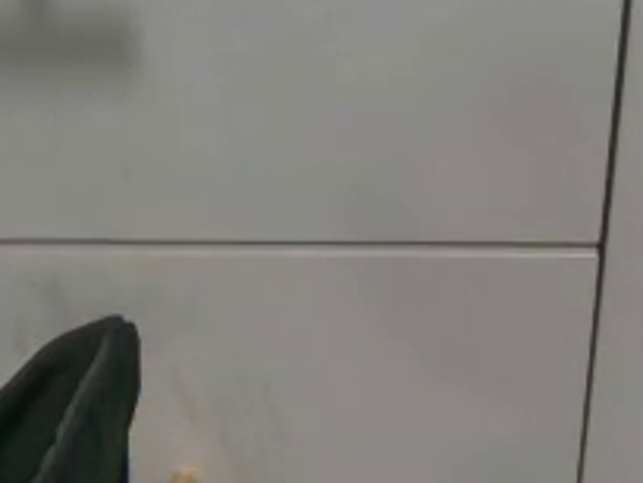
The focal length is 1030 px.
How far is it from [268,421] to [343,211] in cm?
10.4

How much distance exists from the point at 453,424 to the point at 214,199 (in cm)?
12.8

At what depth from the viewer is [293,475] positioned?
0.409 m

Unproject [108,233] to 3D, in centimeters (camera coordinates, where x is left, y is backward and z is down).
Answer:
(6.6, -33.9, -0.1)

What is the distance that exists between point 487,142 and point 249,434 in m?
0.158

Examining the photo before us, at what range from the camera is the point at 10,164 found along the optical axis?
326 mm

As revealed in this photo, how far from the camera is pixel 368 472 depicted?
1.326 feet

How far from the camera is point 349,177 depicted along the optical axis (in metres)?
0.317

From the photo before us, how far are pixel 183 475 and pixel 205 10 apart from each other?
20.0 centimetres

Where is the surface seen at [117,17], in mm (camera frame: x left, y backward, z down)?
(53, -291, -59)

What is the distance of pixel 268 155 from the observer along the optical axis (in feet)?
1.034

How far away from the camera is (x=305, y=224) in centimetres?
32.9

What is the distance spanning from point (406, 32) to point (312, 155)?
49mm

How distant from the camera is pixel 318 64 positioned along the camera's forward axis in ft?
0.968

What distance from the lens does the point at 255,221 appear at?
33.0 centimetres

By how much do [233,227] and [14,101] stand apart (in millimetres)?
72

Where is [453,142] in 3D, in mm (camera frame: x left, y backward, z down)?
(-39, -306, -29)

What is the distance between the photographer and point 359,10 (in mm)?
284
